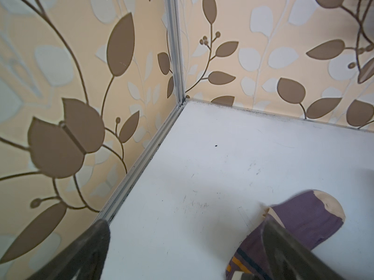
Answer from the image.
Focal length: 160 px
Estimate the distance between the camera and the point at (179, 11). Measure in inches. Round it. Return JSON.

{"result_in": 21}

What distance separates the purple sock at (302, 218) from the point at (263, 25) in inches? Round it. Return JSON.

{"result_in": 20}

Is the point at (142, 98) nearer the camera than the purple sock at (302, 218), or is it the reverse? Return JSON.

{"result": "purple sock at (302, 218)"}

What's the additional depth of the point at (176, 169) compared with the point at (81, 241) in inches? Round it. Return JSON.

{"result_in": 16}

